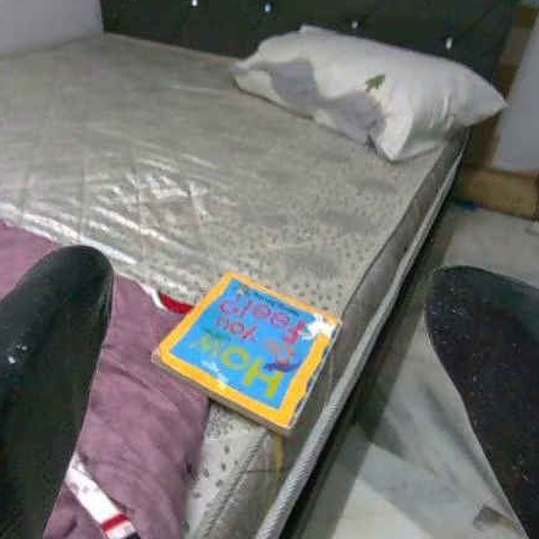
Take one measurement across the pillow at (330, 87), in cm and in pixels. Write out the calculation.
True size ≈ 65.8 cm
Opposite edges: (235, 64), (474, 123)
Size in pixels = √((474 - 235)² + (123 - 64)²) = 246 px
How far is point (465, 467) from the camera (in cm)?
93.0
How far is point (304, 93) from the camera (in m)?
1.259
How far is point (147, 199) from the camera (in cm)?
88.1
